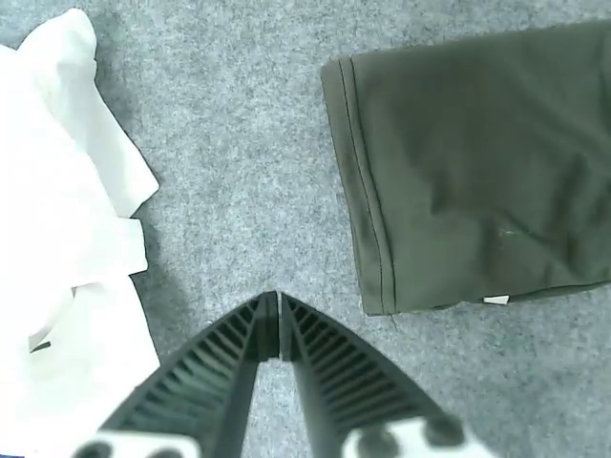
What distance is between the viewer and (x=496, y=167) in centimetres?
25.5

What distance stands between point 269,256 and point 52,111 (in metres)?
0.144

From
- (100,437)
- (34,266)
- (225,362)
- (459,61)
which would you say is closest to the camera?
(100,437)

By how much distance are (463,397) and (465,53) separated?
0.683 ft

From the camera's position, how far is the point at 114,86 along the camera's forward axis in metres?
0.279

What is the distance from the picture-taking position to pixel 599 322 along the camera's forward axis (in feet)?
0.840

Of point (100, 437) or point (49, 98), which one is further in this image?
point (49, 98)

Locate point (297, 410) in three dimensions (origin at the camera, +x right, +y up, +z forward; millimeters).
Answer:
(-4, -115, 274)

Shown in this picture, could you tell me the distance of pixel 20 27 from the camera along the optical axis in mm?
285

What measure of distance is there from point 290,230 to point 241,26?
0.431 ft

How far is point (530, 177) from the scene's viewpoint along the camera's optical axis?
0.253 m

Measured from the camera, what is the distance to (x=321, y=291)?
272 mm

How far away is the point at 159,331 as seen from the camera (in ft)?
0.925

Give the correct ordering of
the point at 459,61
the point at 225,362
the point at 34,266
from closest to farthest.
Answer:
the point at 225,362
the point at 34,266
the point at 459,61

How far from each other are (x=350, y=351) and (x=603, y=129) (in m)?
0.235

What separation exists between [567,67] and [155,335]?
0.301 metres

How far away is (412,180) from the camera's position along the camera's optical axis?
0.261 metres

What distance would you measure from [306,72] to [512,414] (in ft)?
0.804

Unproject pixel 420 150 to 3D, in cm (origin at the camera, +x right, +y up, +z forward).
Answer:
(7.0, 4.8, 26.0)

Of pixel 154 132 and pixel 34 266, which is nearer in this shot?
pixel 34 266

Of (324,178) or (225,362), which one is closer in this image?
(225,362)

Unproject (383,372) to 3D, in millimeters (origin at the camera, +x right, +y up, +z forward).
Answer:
(17, -31, 95)

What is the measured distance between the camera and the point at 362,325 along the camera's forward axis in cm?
27.0
